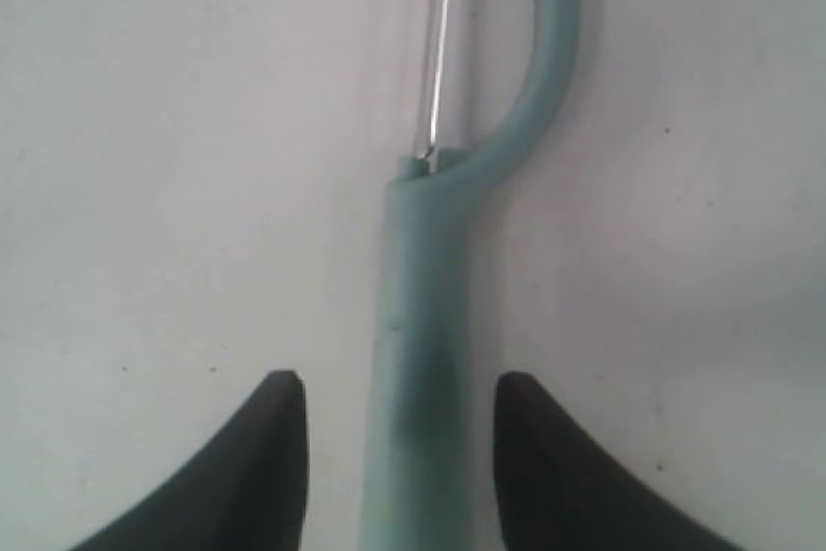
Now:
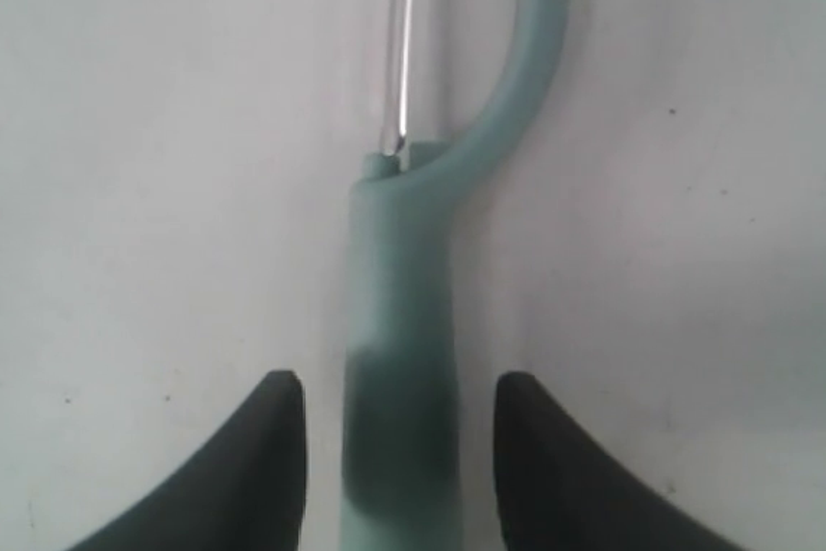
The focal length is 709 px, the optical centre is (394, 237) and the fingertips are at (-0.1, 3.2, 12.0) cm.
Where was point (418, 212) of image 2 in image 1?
[443, 209]
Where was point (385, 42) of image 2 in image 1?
[421, 61]
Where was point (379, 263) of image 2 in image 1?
[408, 252]
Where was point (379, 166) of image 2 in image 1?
[411, 168]
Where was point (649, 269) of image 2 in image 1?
[646, 266]
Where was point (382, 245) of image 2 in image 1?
[412, 237]
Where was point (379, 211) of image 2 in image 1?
[409, 207]
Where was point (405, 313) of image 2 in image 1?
[429, 297]
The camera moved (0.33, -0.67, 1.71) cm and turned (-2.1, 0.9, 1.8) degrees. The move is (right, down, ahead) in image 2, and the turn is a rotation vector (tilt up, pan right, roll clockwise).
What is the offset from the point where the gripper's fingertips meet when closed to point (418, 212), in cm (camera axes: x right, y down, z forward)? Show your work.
In image 1: (443, 209)
Lens distortion: small
Corrected for the turn = (443, 209) rotated by (2.1, -0.9, -1.8) degrees = (431, 182)
Disparity in y = 182 - 212 = -30 px
Pixels from centre = 182 - 237 = -55 px
Depth = (focal length * move down - pixels from centre * move ahead) / disparity = (709 * (-0.67) - (-55) * 1.71) / (-30) = (-475.03 - (-94.05)) / (-30) = -380.98 / (-30) = 12.7 cm
Right of the camera = (x - centre x) * depth / focal length = (418 - 394) * 12.7 / 709 = 0.4 cm
Down from the camera = (y - centre y) * depth / focal length = (212 - 237) * 12.7 / 709 = -0.4 cm
From the fingertips = (right, down, depth) - fingertips = (0.4, -0.4, 12.7) - (-0.1, 3.2, 12.0) = (0.5, -3.6, 0.7) cm
Between the fingers? no
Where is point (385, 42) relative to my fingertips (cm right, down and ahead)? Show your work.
In image 1: (421, 61)
Lens distortion: small
Corrected for the turn = (421, 61) rotated by (2.1, -0.9, -1.8) degrees = (404, 33)
Disparity in x = 404 - 385 = 19 px
Pixels from centre = 404 - 394 = 10 px
Depth = (focal length * move right - pixels from centre * move ahead) / disparity = (709 * 0.33 - 10 * 1.71) / 19 = (233.97 - 17.1) / 19 = 216.87 / 19 = 11.4 cm
Right of the camera = (x - centre x) * depth / focal length = (385 - 394) * 11.4 / 709 = -0.1 cm
Down from the camera = (y - centre y) * depth / focal length = (42 - 237) * 11.4 / 709 = -3.1 cm
From the fingertips = (right, down, depth) - fingertips = (-0.1, -3.1, 11.4) - (-0.1, 3.2, 12.0) = (0.0, -6.3, -0.6) cm
Between the fingers? no
